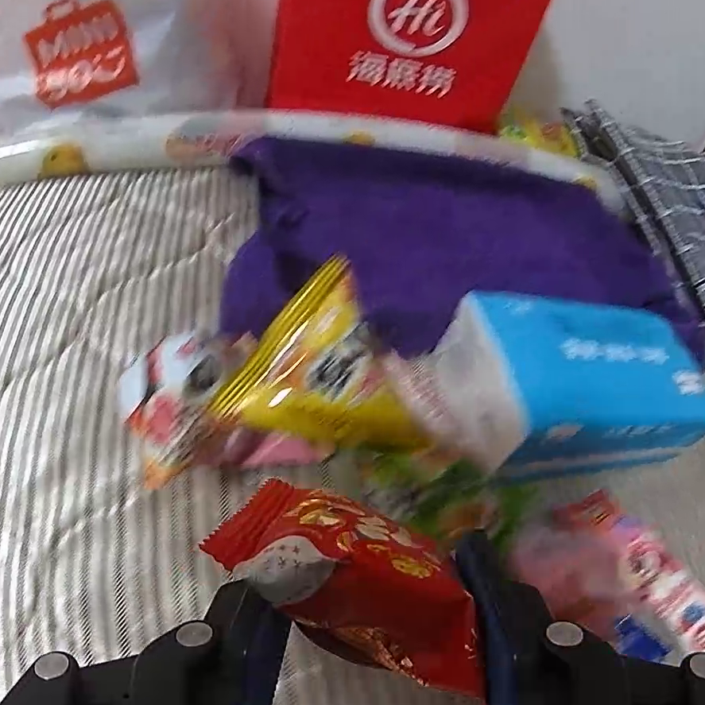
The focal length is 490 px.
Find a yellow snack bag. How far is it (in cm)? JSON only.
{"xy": [312, 380], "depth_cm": 18.1}
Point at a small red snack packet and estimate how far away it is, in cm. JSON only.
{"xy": [326, 559], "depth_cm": 8.9}
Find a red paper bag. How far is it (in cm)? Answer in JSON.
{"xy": [414, 3], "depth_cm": 30.6}
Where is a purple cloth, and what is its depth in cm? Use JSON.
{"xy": [427, 230], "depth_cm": 35.8}
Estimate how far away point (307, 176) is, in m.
0.36
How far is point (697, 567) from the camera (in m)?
0.24
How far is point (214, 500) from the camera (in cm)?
20.8
